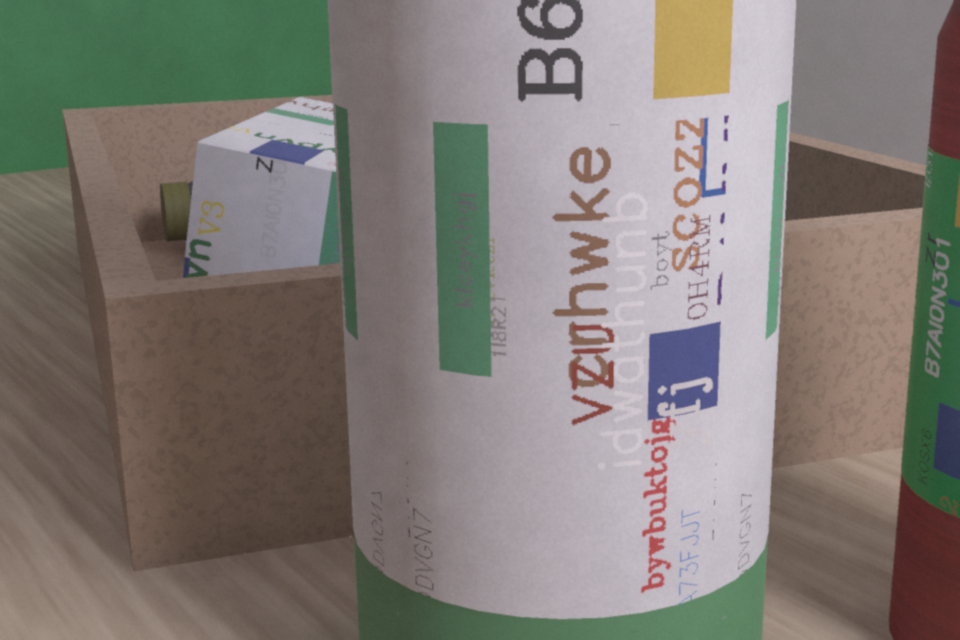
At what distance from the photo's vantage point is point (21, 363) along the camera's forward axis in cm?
51.2

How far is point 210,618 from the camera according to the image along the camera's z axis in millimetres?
317

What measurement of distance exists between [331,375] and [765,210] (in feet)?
0.49

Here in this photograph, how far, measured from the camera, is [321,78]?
3.460ft

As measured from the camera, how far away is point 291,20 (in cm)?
102.8

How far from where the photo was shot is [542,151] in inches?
8.32

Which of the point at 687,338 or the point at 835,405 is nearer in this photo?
the point at 687,338

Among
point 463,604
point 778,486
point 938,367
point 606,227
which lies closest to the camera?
point 606,227

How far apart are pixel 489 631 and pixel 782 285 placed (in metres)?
0.18

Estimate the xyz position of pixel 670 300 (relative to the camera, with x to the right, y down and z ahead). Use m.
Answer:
(0.033, -0.003, 0.222)

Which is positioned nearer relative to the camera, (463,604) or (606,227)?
(606,227)

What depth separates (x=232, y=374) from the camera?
0.34m

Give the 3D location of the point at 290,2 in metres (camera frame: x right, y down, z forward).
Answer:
(-0.151, -0.252, 1.024)

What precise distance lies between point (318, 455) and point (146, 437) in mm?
46

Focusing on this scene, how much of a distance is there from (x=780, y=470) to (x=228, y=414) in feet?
0.56

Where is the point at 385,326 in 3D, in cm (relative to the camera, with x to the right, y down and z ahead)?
(-1.7, 0.1, 23.6)

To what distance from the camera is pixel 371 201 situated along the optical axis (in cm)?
23.1

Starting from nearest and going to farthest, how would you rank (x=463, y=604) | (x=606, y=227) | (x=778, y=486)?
1. (x=606, y=227)
2. (x=463, y=604)
3. (x=778, y=486)

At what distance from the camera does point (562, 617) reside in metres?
0.23

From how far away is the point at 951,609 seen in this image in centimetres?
27.9

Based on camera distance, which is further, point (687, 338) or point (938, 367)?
point (938, 367)

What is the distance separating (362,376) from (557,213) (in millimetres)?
56

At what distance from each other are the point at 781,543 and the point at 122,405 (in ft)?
0.59
